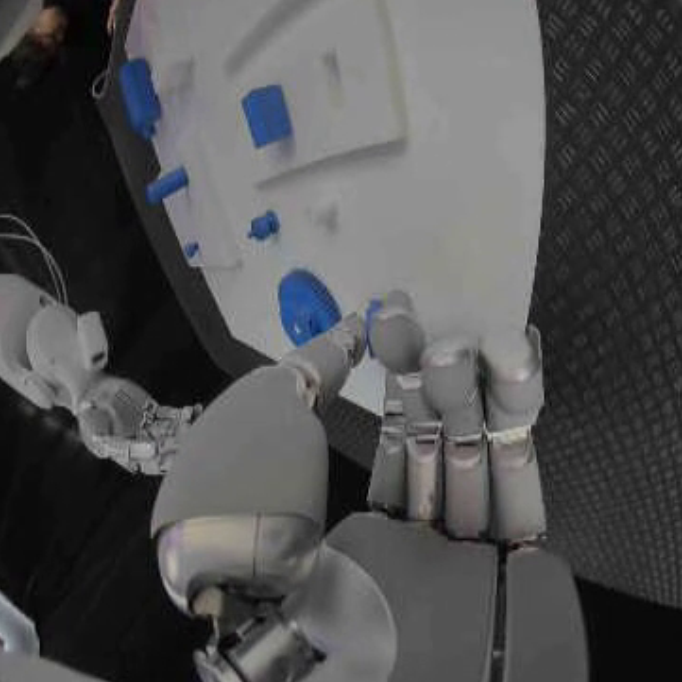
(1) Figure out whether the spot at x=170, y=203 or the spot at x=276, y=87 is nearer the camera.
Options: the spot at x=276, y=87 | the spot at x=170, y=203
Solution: the spot at x=276, y=87
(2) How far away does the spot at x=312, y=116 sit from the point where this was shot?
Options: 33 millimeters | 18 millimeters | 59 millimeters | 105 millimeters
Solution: 105 millimeters
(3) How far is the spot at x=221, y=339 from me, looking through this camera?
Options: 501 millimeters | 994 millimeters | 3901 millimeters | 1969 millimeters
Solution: 501 millimeters
